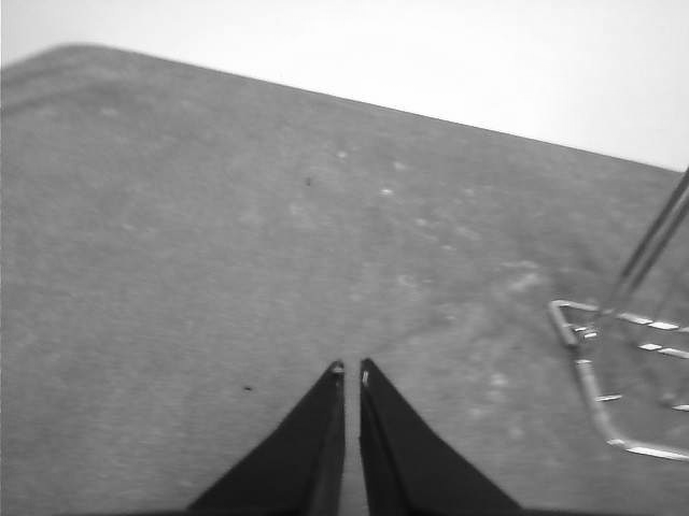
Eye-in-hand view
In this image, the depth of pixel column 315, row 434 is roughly 9cm.
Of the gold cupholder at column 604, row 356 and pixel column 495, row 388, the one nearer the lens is pixel column 495, row 388.
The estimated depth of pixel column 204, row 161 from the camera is 46cm.
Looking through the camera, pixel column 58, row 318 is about 27cm away.
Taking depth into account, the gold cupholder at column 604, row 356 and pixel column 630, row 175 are 44cm apart.
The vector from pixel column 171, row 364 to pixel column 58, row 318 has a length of 7cm.
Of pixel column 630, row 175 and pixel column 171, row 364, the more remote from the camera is pixel column 630, row 175.
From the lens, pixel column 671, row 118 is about 71cm away.
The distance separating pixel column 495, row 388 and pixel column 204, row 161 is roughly 32cm.
